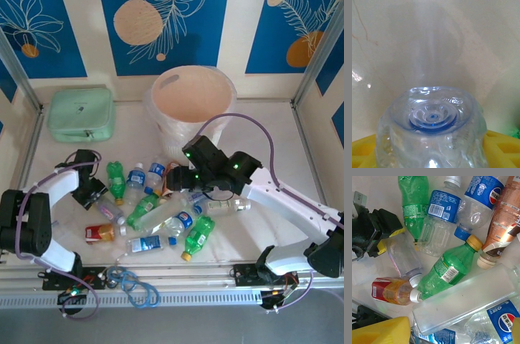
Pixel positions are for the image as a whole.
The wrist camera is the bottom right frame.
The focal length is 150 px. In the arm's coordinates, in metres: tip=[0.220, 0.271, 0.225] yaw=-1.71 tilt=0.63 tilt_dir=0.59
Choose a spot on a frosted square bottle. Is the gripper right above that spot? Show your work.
Frosted square bottle: at (467, 301)
Where the gripper would land: (505, 290)
Error right in the image ~ -0.054 m
Error up in the image ~ -0.018 m
Image right, in the arm's axes = (cos(yaw), sin(yaw)) = (cos(-1.71), sin(-1.71)) = (-0.139, -0.990)
Image up, in the arm's axes = (-sin(yaw), cos(yaw)) = (0.990, -0.139)
Move = error right * image right + error up * image up = -0.054 * (-0.139, -0.990) + (-0.018) * (0.990, -0.139) = (-0.010, 0.056) m
New position = tip + move = (0.220, 0.271) + (-0.010, 0.056) = (0.210, 0.327) m
Distance to move = sqrt((-0.010)**2 + 0.056**2) = 0.057 m
Lined up (within 0.02 m)? 0.057 >= 0.02, so no
